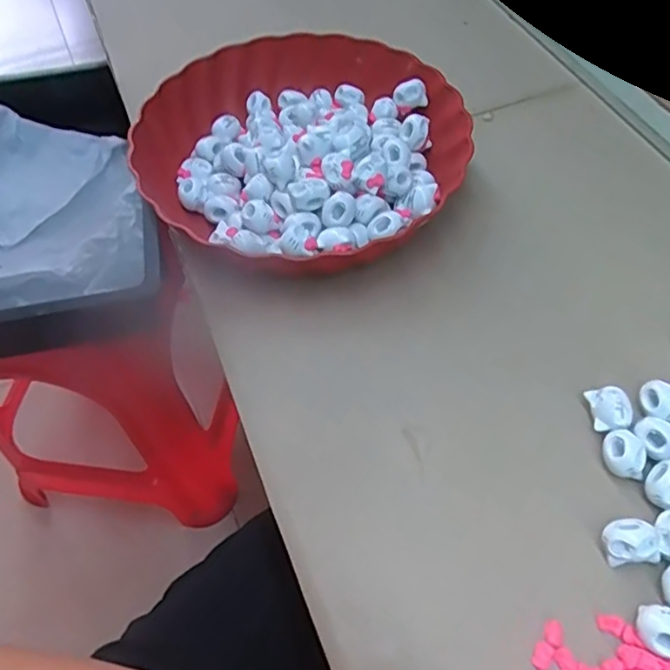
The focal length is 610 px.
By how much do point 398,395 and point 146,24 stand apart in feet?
1.947

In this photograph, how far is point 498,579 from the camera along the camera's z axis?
1.037ft

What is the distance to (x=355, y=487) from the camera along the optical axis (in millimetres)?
348

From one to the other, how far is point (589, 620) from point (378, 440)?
141 millimetres

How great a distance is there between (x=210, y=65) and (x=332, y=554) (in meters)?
0.397

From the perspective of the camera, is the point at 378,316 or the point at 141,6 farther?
the point at 141,6

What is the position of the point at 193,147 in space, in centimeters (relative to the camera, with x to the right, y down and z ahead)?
(-11.3, -15.0, 48.9)

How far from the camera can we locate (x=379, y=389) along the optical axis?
379 mm

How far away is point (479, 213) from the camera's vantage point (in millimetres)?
462

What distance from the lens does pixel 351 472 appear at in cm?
35.2

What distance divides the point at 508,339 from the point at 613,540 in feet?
0.457

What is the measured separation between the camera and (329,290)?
1.337 ft

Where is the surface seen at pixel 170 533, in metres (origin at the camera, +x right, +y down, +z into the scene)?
(-0.300, 0.361, 1.110)

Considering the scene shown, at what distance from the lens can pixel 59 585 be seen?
1.063 m

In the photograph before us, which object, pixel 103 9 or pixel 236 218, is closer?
pixel 236 218

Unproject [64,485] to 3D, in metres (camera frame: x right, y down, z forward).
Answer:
(-0.480, 0.268, 1.086)

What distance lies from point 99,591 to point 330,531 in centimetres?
91.1

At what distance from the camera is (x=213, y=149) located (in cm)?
48.5

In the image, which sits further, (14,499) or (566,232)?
(14,499)

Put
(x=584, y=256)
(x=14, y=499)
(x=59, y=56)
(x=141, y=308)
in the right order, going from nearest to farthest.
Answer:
(x=584, y=256) < (x=141, y=308) < (x=14, y=499) < (x=59, y=56)

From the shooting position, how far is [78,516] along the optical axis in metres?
1.095

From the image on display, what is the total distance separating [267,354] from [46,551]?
3.006ft

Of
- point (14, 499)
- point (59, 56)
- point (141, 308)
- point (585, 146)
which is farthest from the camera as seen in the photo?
point (59, 56)
